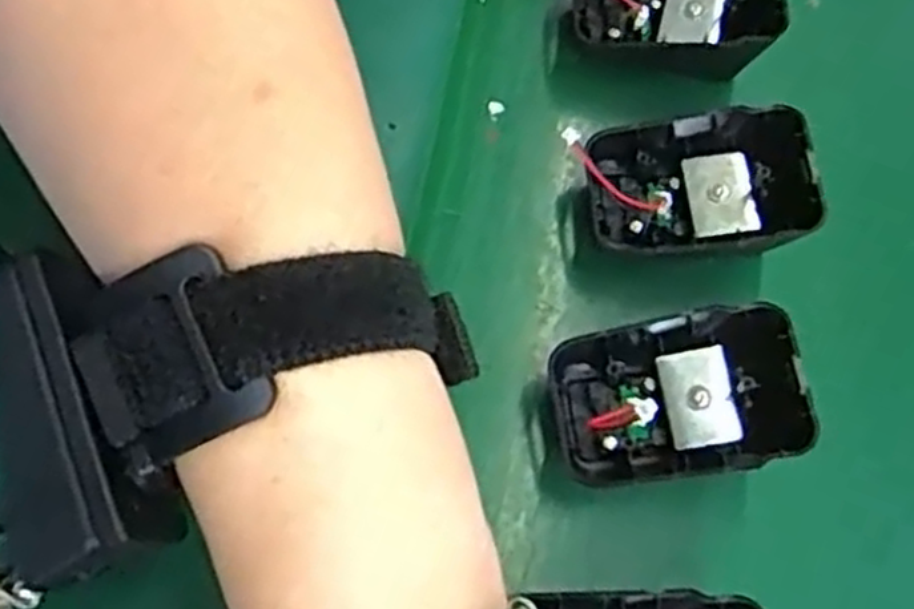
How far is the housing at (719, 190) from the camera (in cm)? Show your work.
Opposite edges: (586, 190), (818, 176)
Real span ≈ 7.3 cm
Span in the image = √((818 − 586)² + (190 − 176)²) = 232 px
Focal length ≈ 980 px
Depth = focal length × real span ÷ span in the image = 980 × 7.3 ÷ 232 = 30.8 cm
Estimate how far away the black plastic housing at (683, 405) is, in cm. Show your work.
Opposite edges: (554, 425), (801, 370)
Real span ≈ 7.3 cm
Span in the image = √((801 − 554)² + (425 − 370)²) = 253 px
Depth = focal length × real span ÷ span in the image = 980 × 7.3 ÷ 253 = 28.3 cm
